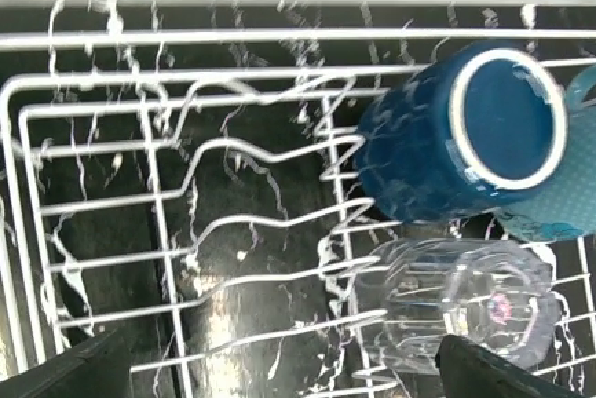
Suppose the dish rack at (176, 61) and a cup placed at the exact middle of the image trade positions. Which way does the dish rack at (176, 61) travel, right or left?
Right
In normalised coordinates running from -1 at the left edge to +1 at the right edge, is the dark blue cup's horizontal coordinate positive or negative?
Positive
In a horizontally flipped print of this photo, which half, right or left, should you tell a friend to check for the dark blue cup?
Left
